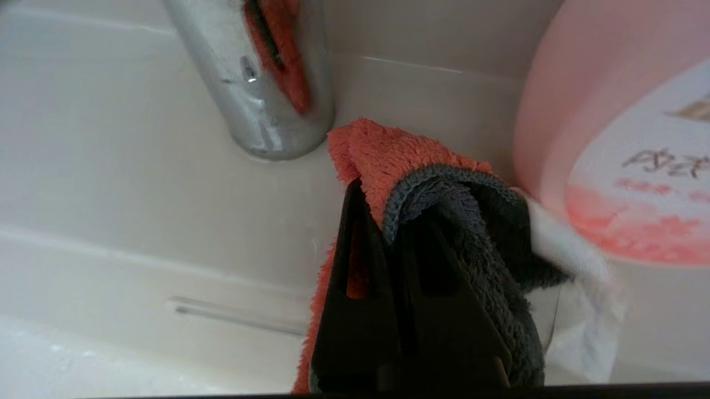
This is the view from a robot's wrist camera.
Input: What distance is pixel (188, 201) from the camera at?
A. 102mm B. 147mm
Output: B.
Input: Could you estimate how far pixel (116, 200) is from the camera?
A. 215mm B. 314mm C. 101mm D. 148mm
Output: D.
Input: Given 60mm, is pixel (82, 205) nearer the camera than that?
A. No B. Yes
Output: A.
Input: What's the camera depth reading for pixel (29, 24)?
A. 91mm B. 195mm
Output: B.
